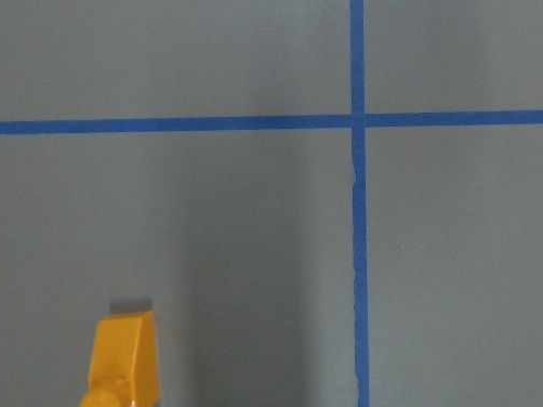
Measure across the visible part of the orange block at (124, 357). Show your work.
Actual span ≈ 4.5 cm
Endpoints: (91, 357), (157, 357)
Span in the image = 157 − 91 = 66 px
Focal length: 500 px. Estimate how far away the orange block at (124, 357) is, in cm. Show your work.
Depth = focal length × actual span ÷ span in the image = 500 × 4.5 ÷ 66 = 34.1 cm
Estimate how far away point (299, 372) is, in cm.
35.9
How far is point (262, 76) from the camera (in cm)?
37.1
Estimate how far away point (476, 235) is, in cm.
35.9
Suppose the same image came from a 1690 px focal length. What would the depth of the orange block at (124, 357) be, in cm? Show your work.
Depth = focal length × actual span ÷ span in the image = 1690 × 4.5 ÷ 66 = 115.2 cm
